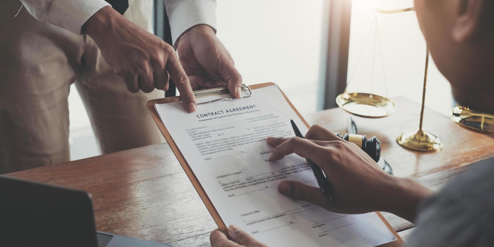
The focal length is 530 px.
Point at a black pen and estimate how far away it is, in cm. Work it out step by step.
Position in the image: (316, 170)
Endpoints: (291, 119), (332, 201)
Size in pixels = √((332 − 291)² + (201 − 119)²) = 92 px
True size ≈ 11.8 cm
Depth = focal length × true size ÷ size in pixels = 530 × 11.8 ÷ 92 = 68.0 cm
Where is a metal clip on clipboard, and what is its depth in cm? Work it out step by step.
Position in the image: (219, 93)
Endpoints: (194, 95), (251, 91)
Size in pixels = √((251 − 194)² + (95 − 91)²) = 57 px
True size ≈ 9.1 cm
Depth = focal length × true size ÷ size in pixels = 530 × 9.1 ÷ 57 = 84.6 cm
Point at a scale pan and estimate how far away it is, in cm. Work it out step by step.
Position in the image: (366, 104)
Endpoints: (336, 100), (394, 109)
Size in pixels = √((394 − 336)² + (109 − 100)²) = 59 px
True size ≈ 12.2 cm
Depth = focal length × true size ÷ size in pixels = 530 × 12.2 ÷ 59 = 109.6 cm
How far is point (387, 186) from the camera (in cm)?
67.0
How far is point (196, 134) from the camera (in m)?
0.751
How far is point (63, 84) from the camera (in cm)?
103.0
